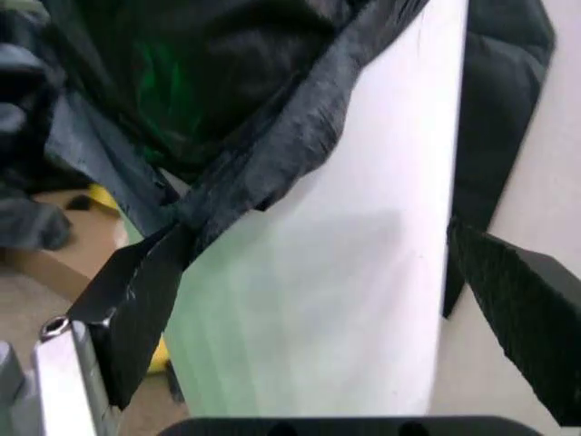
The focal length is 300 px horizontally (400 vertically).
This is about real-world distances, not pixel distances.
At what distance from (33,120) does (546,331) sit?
79.1cm

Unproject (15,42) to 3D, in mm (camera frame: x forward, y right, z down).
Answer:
(664, -612, -299)

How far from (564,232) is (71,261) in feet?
2.325

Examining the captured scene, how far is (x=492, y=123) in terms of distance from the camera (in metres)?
0.319

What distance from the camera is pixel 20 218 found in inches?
20.61

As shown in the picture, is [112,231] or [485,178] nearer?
[485,178]

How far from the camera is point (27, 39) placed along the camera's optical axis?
670 millimetres

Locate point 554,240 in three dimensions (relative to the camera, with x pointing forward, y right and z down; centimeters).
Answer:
(31.8, 29.0, 1.7)

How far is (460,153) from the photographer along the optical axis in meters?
0.337

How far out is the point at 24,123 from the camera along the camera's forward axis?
575 mm

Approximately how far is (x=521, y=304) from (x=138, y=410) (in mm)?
490

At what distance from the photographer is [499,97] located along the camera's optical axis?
0.313 metres

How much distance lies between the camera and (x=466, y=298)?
372mm

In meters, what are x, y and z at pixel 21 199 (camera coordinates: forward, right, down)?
(0.540, -0.489, -0.027)

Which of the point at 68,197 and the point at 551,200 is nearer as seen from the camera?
the point at 551,200

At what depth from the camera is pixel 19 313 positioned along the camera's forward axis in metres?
0.485

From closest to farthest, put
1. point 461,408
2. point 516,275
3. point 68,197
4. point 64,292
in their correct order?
point 516,275 → point 461,408 → point 64,292 → point 68,197

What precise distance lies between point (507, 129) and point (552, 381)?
1.012 feet

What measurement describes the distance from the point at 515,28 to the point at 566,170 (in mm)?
123

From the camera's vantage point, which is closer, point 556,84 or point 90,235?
point 556,84

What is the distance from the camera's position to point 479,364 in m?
0.373

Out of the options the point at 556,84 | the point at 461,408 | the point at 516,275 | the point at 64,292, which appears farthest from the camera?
the point at 64,292

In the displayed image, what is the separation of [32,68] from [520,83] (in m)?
0.885
